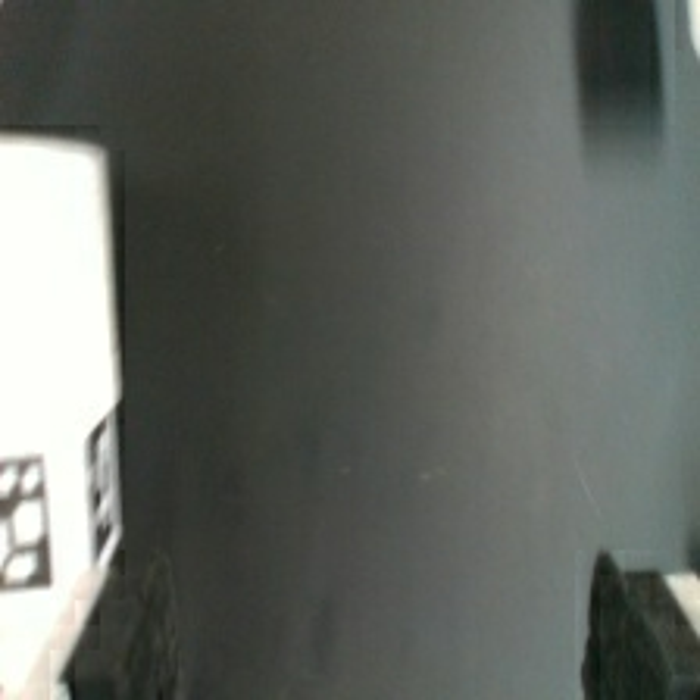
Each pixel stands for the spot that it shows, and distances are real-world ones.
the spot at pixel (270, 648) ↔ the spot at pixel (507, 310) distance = 10.4 cm
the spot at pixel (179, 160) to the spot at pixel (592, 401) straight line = 15.2 cm
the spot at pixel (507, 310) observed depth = 17.7 cm
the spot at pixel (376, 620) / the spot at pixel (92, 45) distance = 13.9 cm
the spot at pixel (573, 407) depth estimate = 18.0 cm
